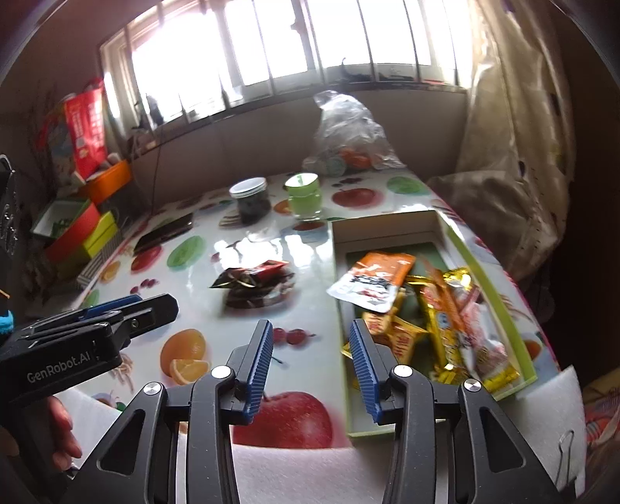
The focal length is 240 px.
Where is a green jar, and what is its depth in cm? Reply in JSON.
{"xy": [304, 198], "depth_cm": 37.2}
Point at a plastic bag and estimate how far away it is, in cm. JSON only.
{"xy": [349, 140], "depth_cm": 46.2}
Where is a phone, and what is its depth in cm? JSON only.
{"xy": [179, 226], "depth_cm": 46.7}
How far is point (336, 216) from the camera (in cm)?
38.3
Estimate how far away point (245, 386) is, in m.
0.073
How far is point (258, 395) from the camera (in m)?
0.076
